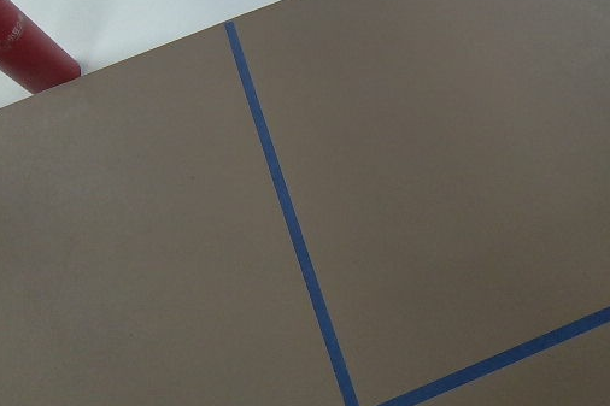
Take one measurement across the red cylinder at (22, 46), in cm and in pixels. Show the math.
True size ≈ 6.0 cm
Opposite edges: (2, 69), (39, 28)
Apparent size = √((39 - 2)² + (69 - 28)²) = 55 px
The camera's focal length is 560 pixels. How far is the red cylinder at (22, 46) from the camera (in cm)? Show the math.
Distance = focal length · true size / apparent size = 560 · 6.0 / 55 = 61.1 cm
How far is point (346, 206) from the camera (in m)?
0.491
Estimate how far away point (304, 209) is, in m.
0.494
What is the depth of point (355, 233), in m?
0.480
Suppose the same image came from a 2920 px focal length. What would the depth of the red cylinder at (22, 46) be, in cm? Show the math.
Distance = focal length · true size / apparent size = 2920 · 6.0 / 55 = 318.5 cm
